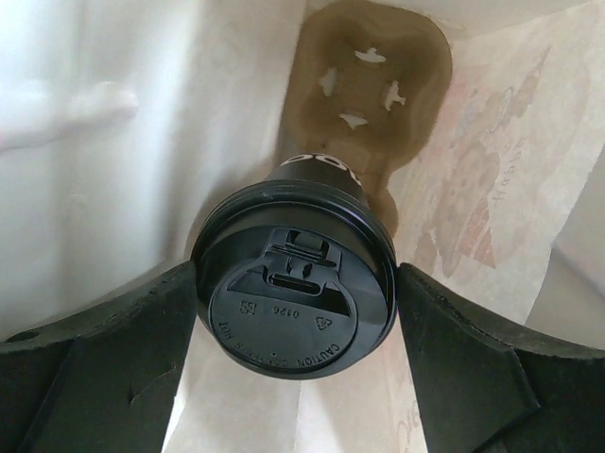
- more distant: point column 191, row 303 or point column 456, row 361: point column 191, row 303
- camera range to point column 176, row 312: 122 mm
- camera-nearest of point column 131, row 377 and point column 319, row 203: point column 131, row 377
